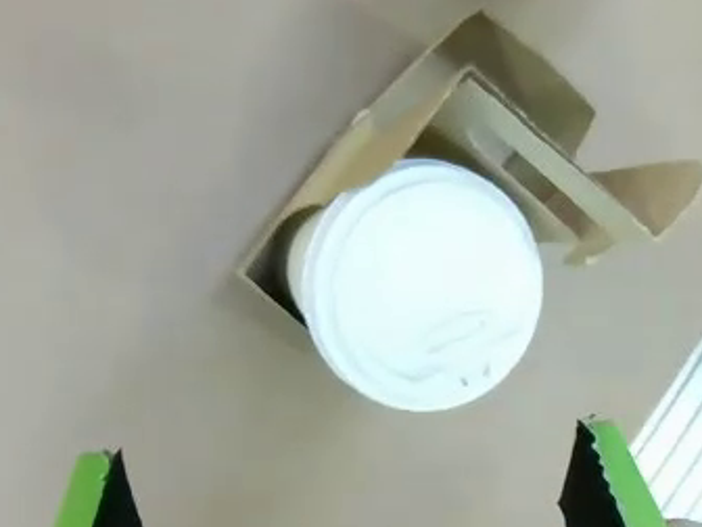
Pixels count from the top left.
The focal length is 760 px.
- the lid at pixel column 423, row 264 measured width (cm): 8.9
- distance from camera to the lid at pixel column 423, row 264 (cm): 26.9
